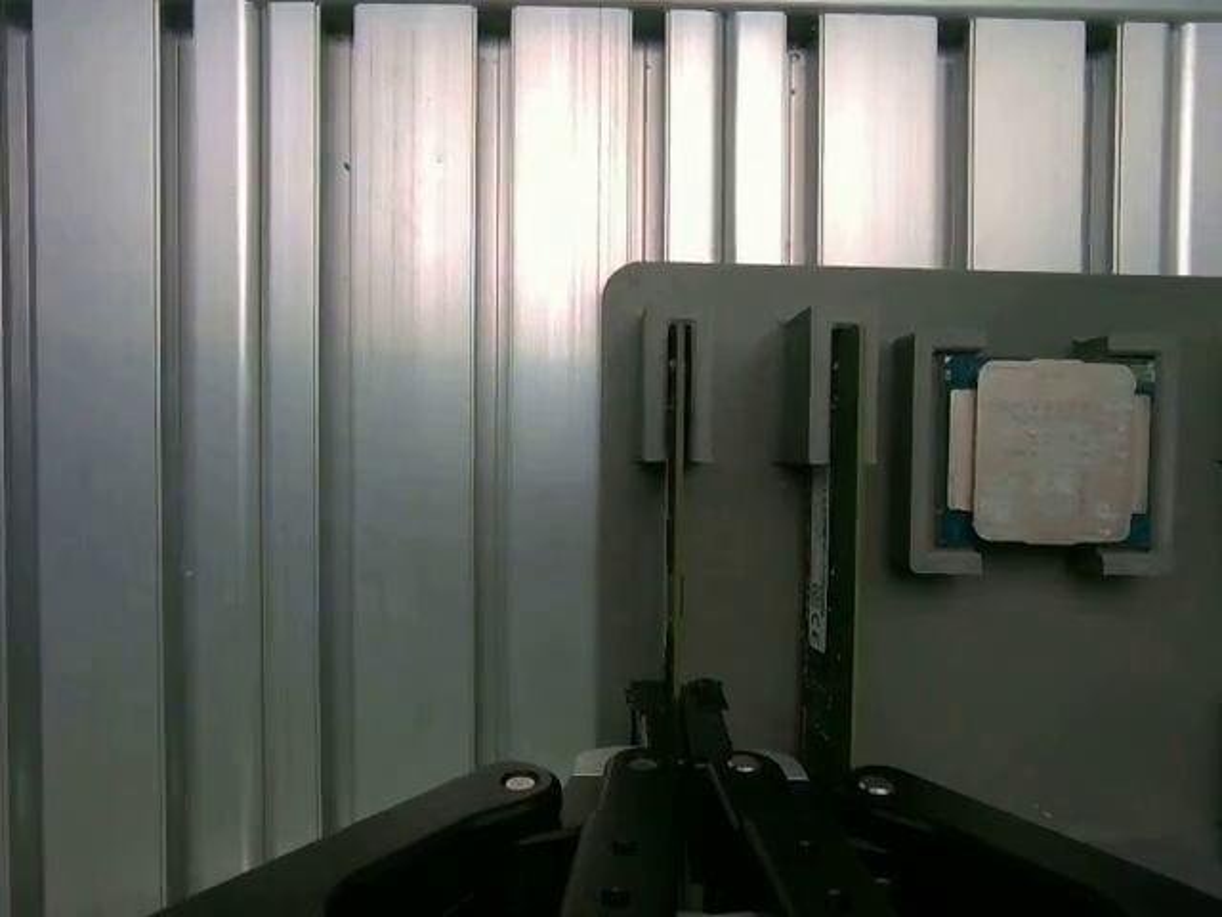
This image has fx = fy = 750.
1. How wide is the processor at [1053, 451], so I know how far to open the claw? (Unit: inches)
1.9 in
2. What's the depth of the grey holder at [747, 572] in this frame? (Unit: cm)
18.6 cm
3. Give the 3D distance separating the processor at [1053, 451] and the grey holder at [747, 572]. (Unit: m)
0.076 m
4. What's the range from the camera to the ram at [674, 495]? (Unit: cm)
17.1 cm
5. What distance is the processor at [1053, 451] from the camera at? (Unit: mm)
174 mm
